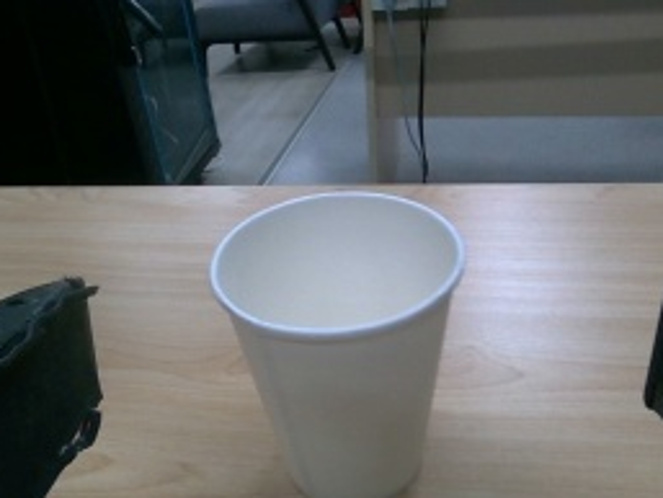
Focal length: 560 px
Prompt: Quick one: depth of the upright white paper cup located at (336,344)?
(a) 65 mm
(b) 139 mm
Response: (b)

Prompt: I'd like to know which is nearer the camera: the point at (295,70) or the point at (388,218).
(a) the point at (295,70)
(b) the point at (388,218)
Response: (b)

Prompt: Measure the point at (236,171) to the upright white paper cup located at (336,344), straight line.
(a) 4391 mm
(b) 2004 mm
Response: (b)

